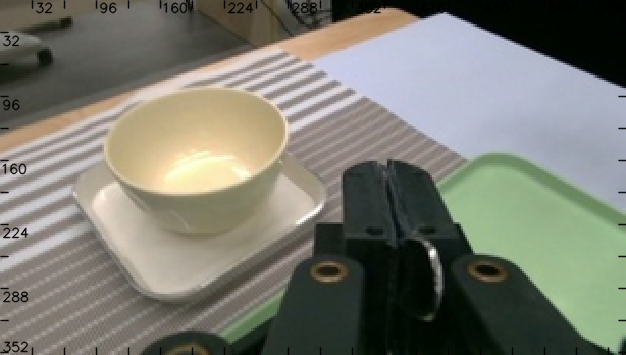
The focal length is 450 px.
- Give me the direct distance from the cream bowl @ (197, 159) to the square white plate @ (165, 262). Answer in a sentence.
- The distance of the cream bowl @ (197, 159) from the square white plate @ (165, 262) is about 8.9 cm.
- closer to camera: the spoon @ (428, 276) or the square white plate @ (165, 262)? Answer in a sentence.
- The nearer to the camera, of the spoon @ (428, 276) and the square white plate @ (165, 262), is the spoon.
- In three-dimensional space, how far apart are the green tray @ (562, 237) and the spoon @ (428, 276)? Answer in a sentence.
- The green tray @ (562, 237) and the spoon @ (428, 276) are 30.9 cm apart.
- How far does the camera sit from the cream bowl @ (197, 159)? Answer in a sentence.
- From the viewpoint of this photo, the cream bowl @ (197, 159) is 36.5 cm away.
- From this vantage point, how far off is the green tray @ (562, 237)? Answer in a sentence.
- The distance between the lens and the green tray @ (562, 237) is 33.3 cm.
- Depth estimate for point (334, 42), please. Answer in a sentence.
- Point (334, 42) is at a depth of 60.9 cm.
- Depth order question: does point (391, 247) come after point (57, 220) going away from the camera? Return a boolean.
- False
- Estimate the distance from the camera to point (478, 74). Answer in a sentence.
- The depth of point (478, 74) is 52.0 cm.
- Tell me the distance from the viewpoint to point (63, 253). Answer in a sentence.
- The range from the camera to point (63, 253) is 31.9 cm.
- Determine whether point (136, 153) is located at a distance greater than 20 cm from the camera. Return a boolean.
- True
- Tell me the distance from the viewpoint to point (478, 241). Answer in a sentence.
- Point (478, 241) has a depth from the camera of 33.0 cm.
